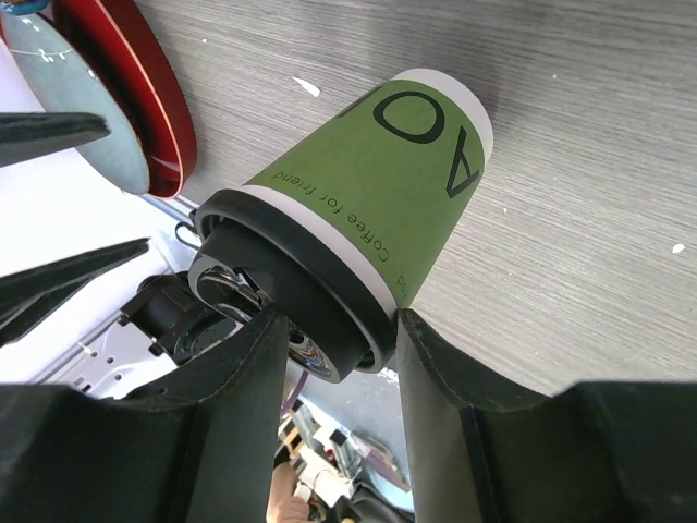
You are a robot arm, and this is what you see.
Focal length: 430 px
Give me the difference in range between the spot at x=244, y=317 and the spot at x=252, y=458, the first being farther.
about 8 centimeters
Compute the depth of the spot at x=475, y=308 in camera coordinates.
about 31 centimeters
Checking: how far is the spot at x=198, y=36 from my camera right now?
about 30 centimeters
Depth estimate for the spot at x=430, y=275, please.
about 32 centimeters
